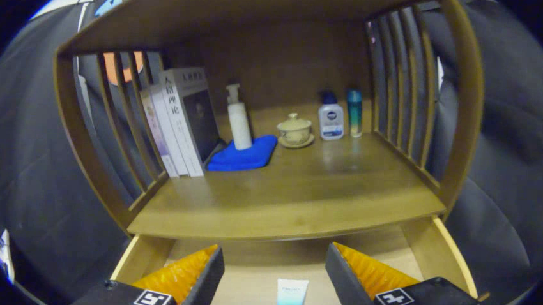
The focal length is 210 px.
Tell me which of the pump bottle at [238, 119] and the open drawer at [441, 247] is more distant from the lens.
The pump bottle is more distant.

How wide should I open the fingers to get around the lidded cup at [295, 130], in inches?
Somewhere near 2.9 inches.

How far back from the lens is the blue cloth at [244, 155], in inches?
Looks like 17.6 inches.

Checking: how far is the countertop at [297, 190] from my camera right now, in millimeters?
Close to 338 millimeters.

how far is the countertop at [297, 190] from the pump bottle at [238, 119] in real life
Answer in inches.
Around 10.4 inches, point to point.

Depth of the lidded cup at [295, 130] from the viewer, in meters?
Estimated at 0.456 meters.

